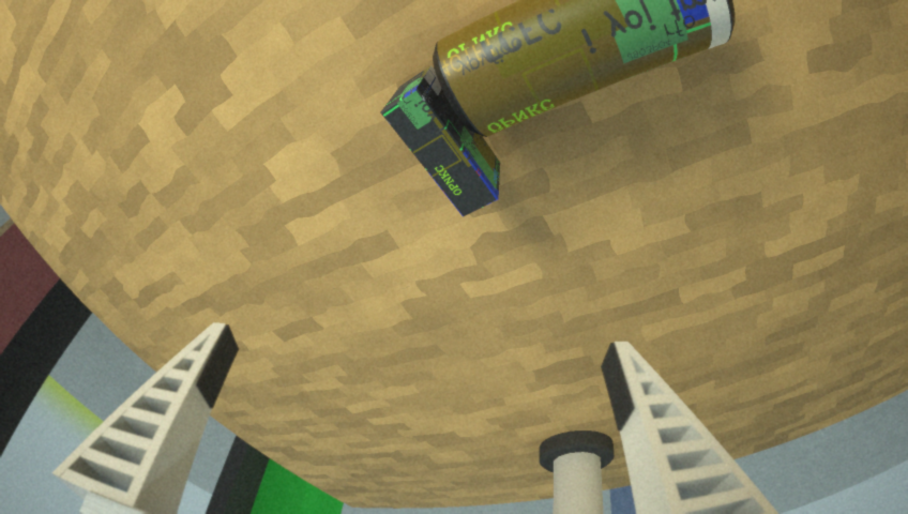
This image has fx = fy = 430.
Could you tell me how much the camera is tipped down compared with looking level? Around 50°
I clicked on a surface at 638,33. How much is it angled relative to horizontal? Around 5°
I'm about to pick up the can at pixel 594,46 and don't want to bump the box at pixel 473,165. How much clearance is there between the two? Around 0.8 centimeters
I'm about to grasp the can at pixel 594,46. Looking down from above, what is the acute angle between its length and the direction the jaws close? Around 32°
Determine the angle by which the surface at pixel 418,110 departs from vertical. Around 90°
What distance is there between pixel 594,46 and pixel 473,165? Around 8.2 centimeters
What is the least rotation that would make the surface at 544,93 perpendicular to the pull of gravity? Around 27°
